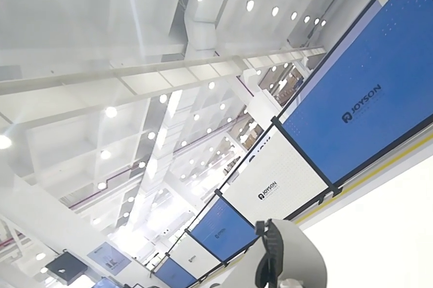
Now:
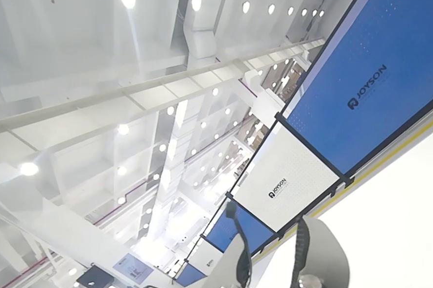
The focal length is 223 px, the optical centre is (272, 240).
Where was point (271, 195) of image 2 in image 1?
[261, 196]
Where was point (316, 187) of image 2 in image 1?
[305, 193]
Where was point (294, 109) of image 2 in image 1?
[290, 115]
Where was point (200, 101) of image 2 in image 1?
[195, 93]
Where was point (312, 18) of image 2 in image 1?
[314, 26]
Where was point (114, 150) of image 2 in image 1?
[98, 132]
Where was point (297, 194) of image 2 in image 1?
[286, 198]
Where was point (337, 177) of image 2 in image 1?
[326, 186]
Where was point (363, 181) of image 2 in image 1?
[350, 192]
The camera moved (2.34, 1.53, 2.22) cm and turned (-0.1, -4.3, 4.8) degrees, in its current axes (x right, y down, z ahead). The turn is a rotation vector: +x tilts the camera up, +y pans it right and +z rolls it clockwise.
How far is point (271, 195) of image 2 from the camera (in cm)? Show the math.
Match in image 1: (261, 196)
Lens distortion: small
Without the rotation = (261, 196) rotated by (0.1, 4.3, -4.8) degrees = (274, 196)
Shift in x = 274 - 271 = 3 px, too small to triangulate
Estimated depth ≈ 287.6 cm
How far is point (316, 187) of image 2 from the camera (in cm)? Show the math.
Match in image 1: (305, 193)
Lens distortion: small
Without the rotation = (305, 193) rotated by (0.1, 4.3, -4.8) degrees = (318, 189)
Shift in x = 318 - 316 = 2 px, too small to triangulate
Estimated depth ≈ 262.2 cm
